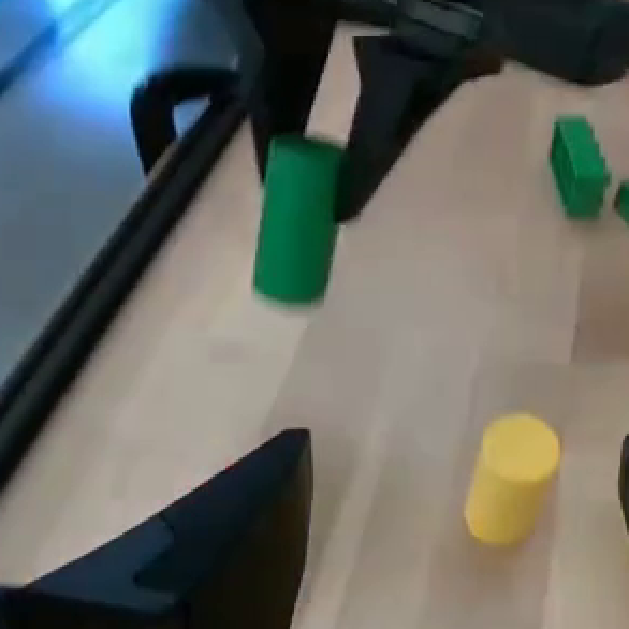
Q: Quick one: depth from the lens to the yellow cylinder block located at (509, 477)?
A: Approximately 25.7 centimetres
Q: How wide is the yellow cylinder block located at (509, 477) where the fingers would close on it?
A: Approximately 2.7 centimetres
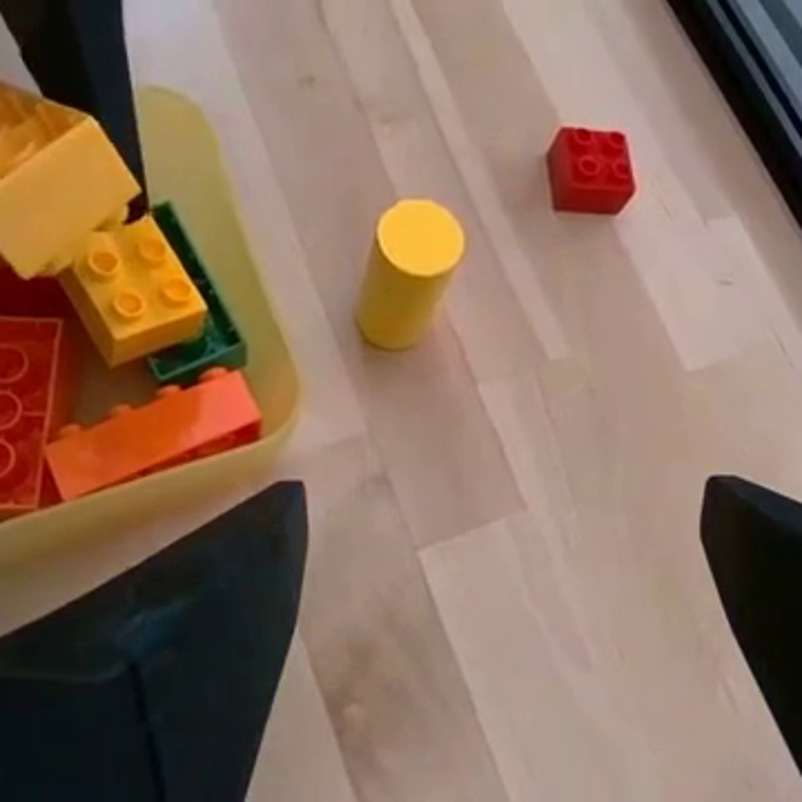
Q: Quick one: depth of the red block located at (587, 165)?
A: Approximately 31.6 centimetres
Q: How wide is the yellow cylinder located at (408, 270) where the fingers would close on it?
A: Approximately 3.0 centimetres
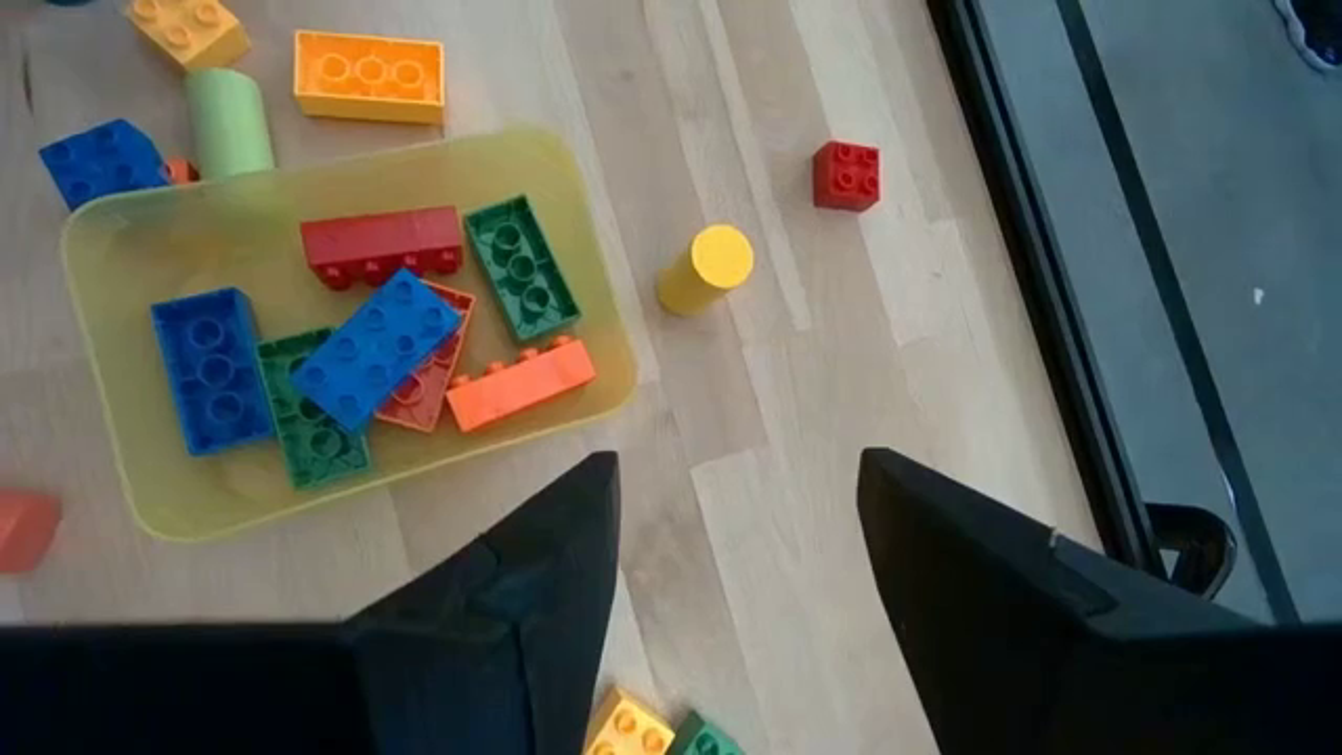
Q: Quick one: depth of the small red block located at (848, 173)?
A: Approximately 37.5 centimetres
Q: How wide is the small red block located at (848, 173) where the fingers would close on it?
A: Approximately 3.7 centimetres
